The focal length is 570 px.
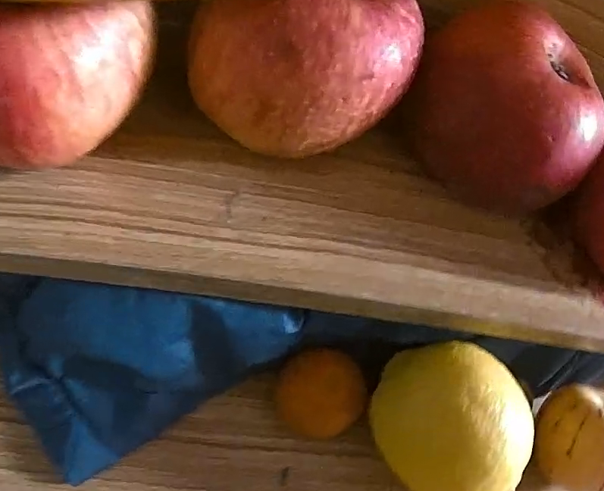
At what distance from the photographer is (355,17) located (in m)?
0.136

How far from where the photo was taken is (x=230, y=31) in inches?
5.48

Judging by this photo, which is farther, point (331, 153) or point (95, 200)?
point (331, 153)

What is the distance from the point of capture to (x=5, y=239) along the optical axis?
5.61 inches

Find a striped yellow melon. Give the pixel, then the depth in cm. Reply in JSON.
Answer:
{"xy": [589, 439], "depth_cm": 18.4}

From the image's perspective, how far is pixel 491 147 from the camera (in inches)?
6.33

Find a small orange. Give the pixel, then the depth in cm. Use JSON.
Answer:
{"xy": [322, 394], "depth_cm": 18.9}

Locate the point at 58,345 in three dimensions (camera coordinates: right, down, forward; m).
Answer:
(-0.078, 0.028, 0.164)

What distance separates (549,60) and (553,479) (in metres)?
0.163

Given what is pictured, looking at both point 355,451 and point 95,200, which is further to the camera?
point 355,451

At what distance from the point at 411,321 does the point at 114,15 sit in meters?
0.124

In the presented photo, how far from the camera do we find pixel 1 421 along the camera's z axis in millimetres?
175

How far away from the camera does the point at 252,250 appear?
15.9 cm

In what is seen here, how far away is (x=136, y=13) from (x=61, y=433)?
13.1 cm

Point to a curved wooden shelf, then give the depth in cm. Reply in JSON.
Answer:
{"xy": [267, 226], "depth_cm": 16.4}

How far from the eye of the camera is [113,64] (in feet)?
0.427

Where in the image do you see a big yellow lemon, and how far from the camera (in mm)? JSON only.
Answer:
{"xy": [453, 424], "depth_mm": 167}

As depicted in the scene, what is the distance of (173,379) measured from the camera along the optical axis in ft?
0.583

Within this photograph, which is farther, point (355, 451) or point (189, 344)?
point (355, 451)

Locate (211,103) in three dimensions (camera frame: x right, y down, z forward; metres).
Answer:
(-0.026, -0.041, 0.156)

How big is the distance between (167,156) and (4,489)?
0.125 metres
